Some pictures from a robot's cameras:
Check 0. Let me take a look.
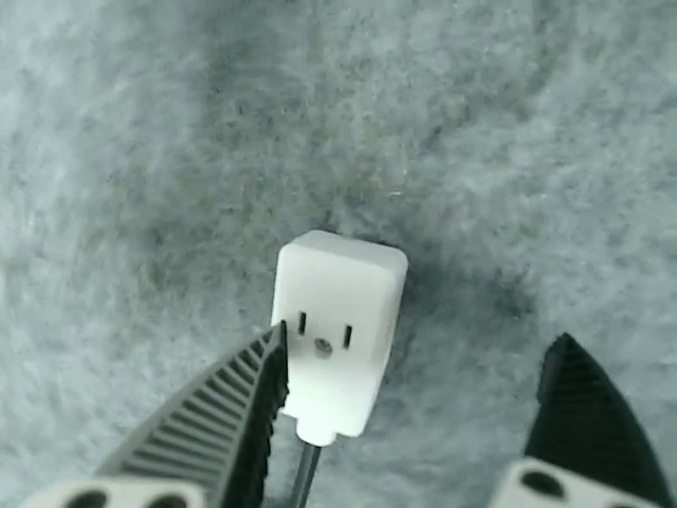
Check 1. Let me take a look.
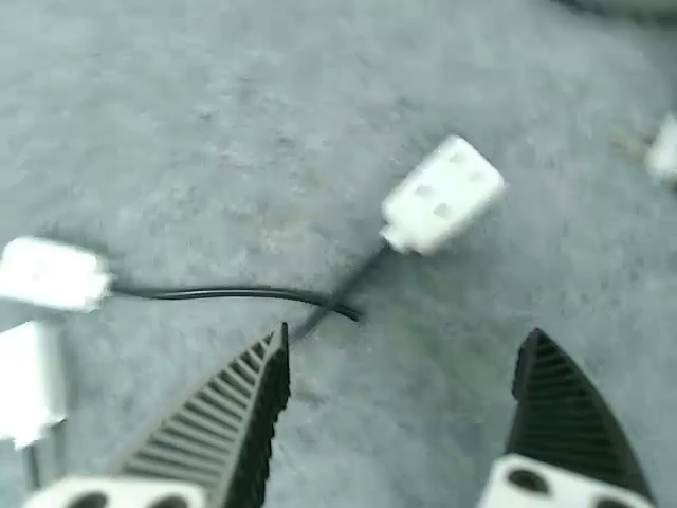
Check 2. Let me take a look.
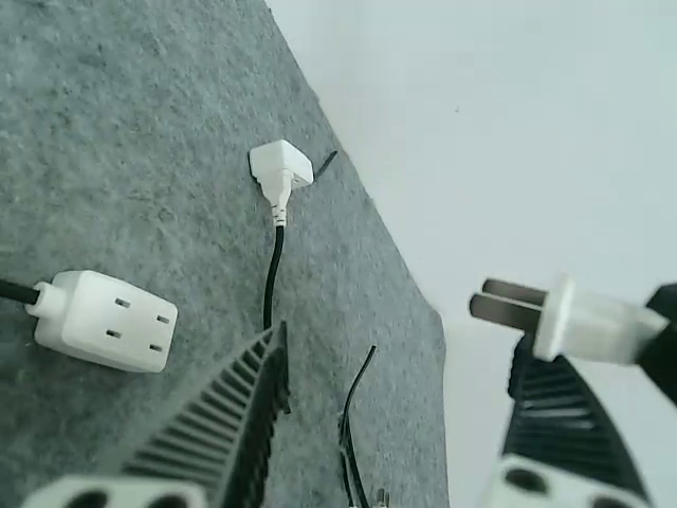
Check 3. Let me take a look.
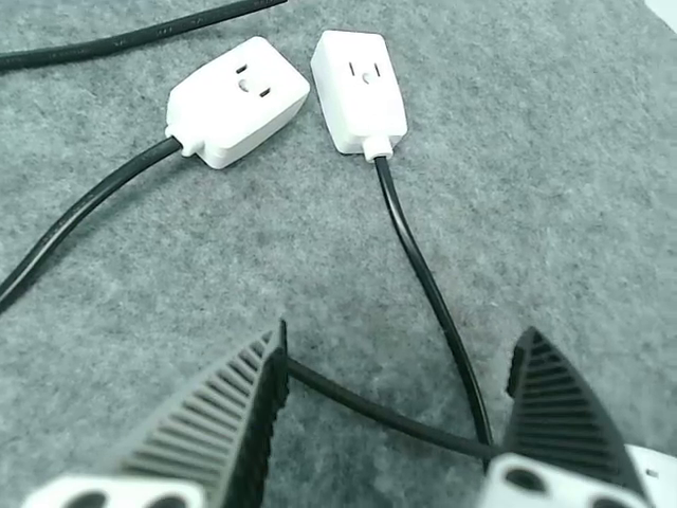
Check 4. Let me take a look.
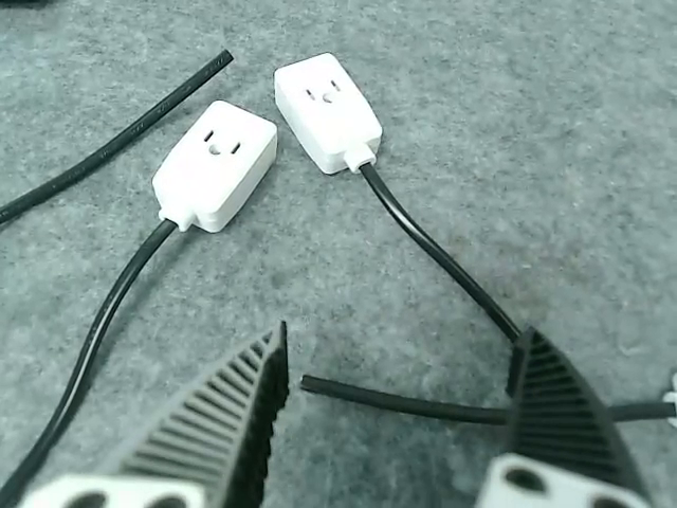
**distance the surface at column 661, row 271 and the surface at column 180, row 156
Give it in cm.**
The distance is about 19.7 centimeters.

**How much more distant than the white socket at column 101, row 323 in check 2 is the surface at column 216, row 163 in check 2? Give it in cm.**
The surface at column 216, row 163 in check 2 sits 12.0 centimeters further back.

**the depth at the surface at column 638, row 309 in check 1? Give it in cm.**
20.8 centimeters.

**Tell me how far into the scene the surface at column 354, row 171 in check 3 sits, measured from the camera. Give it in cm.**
Around 19.8 centimeters.

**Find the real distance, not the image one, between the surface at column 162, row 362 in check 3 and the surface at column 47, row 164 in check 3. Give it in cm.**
Roughly 7.4 centimeters in a straight line.

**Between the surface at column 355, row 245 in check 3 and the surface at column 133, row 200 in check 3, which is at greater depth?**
The more distant is the surface at column 355, row 245 in check 3.

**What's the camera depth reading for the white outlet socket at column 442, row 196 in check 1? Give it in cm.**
Its depth is about 21.9 centimeters.

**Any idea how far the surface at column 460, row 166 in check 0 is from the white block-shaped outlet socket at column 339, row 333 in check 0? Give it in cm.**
It comes to 5.5 centimeters.

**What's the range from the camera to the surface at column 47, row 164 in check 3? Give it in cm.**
Estimated at 15.4 centimeters.

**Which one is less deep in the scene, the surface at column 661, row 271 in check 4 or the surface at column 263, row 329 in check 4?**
The surface at column 263, row 329 in check 4 is in front.

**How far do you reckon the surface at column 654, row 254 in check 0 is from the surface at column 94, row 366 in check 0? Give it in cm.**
Roughly 17.6 centimeters in a straight line.

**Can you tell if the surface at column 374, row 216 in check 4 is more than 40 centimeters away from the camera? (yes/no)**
No.

